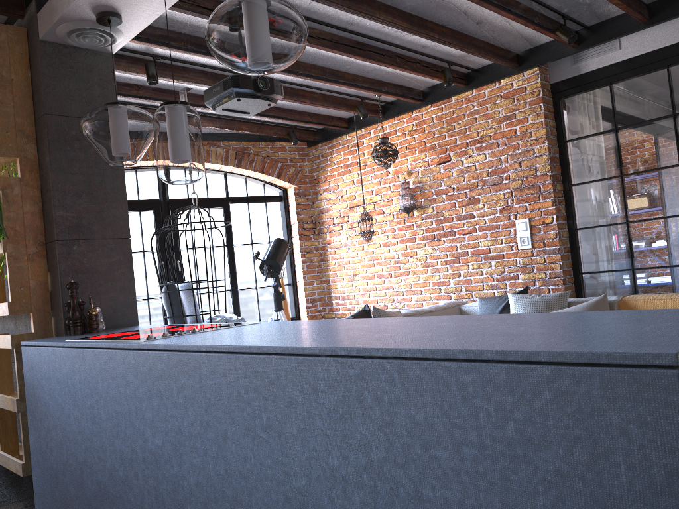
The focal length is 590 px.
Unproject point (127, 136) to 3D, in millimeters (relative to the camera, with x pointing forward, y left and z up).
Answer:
(2802, 1010, 582)

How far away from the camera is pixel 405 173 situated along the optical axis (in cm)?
599

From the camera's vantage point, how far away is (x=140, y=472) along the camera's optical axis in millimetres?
2020

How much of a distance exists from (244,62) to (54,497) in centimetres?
211

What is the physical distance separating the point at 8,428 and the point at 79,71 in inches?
81.2

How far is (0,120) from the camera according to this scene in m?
3.09

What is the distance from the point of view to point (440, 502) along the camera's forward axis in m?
1.10

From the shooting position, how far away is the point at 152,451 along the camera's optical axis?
1.95 metres

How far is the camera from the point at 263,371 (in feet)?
4.86

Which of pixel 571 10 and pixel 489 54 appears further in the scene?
pixel 489 54

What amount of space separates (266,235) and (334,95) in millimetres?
39094

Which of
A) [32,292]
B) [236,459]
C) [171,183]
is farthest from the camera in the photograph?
[32,292]

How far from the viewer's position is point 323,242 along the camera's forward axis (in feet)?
22.7

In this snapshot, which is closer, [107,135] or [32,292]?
[107,135]

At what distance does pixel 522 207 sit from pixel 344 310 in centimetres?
246

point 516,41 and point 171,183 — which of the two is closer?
point 171,183

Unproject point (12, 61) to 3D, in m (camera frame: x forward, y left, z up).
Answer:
(3.15, 1.75, 1.05)

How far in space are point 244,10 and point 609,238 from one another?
152 inches

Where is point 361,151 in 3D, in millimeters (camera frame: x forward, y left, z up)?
(6411, -235, 1166)

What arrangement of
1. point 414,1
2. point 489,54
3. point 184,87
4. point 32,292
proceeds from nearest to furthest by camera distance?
1. point 32,292
2. point 414,1
3. point 489,54
4. point 184,87

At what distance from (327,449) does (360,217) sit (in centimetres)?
477

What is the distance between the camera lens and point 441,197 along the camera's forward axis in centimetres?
568

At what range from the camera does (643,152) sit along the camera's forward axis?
14.9 feet
